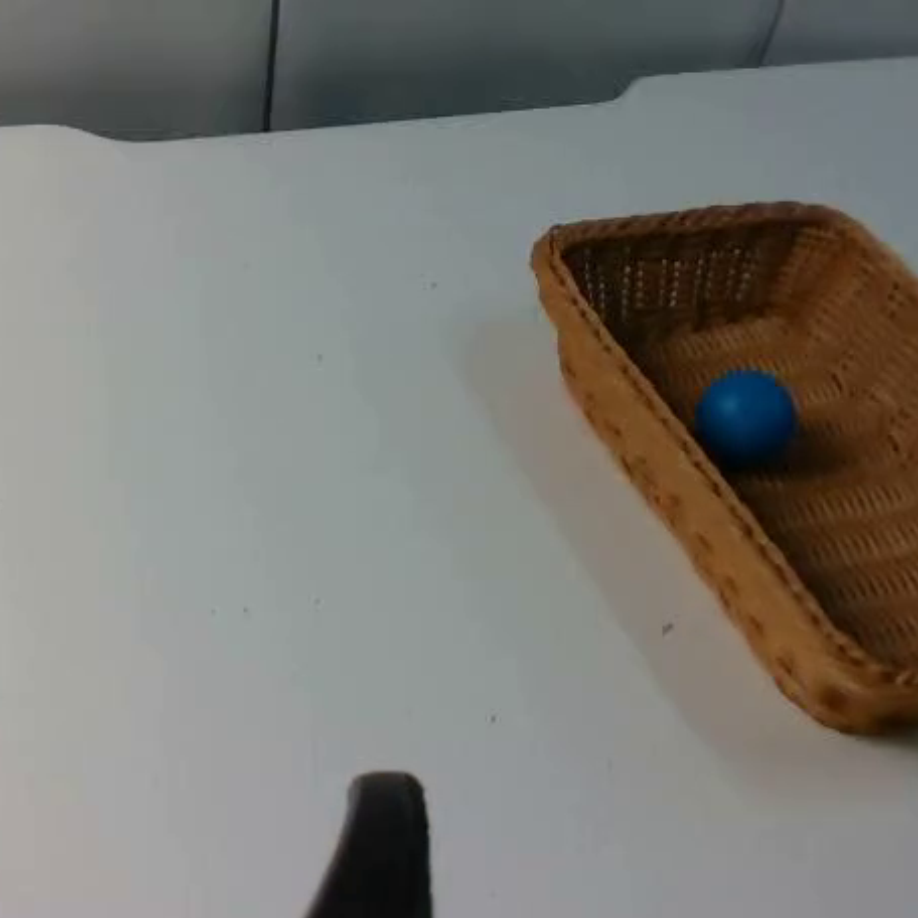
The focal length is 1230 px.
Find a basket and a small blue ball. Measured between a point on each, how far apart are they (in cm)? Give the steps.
Basket: pixel (832, 552), depth ≈ 56.1 cm
Small blue ball: pixel (747, 421), depth ≈ 56.4 cm
Difference in the image plane ≈ 7.0 cm
Depth difference = 56.4 − 56.1 = 0.3 cm
Total distance = √(difference in the image plane² + depth difference²) = √(7.0² + 0.3²) = 7.0 cm
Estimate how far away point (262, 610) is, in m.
0.51
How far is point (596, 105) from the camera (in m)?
0.87
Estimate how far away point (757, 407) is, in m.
0.56
